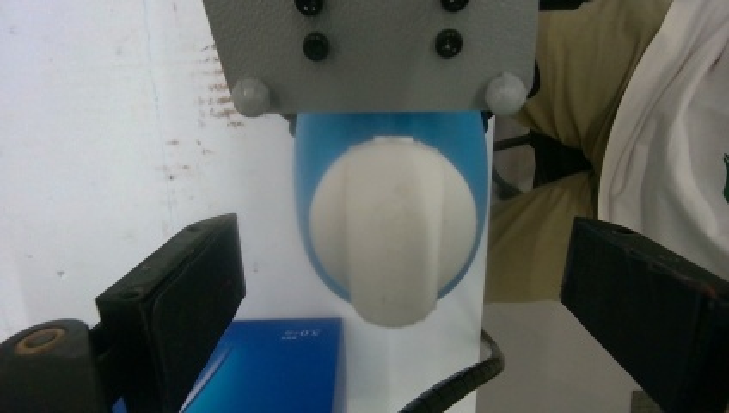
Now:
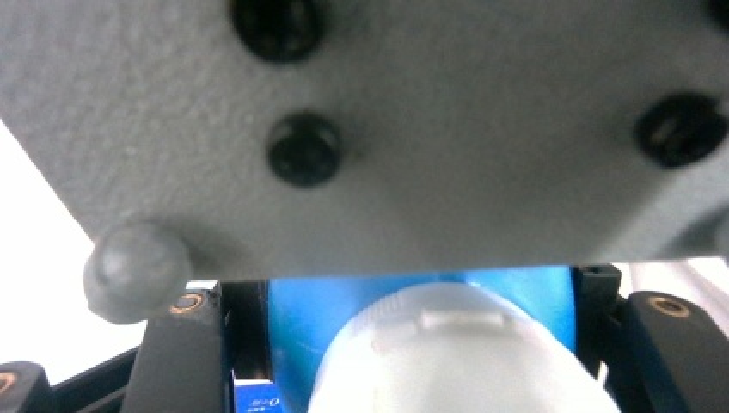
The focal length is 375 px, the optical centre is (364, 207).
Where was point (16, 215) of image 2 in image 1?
[83, 162]
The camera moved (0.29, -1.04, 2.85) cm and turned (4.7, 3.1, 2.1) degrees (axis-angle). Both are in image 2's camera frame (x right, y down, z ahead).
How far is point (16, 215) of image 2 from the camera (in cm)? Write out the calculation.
Same point in image 1: (83, 162)
Lens distortion: small
Corrected for the turn = (83, 162) rotated by (-4.7, -3.1, -2.1) degrees = (51, 203)
Shift in x = 51 - 16 = 35 px
Pixels from centre = 51 - 364 = -313 px
Depth = (focal length * move right - pixels from centre * move ahead) / shift = (375 * 0.29 - (-313) * 2.85) / 35 = (108.75 - (-892.05)) / 35 = 1000.8 / 35 = 28.6 cm
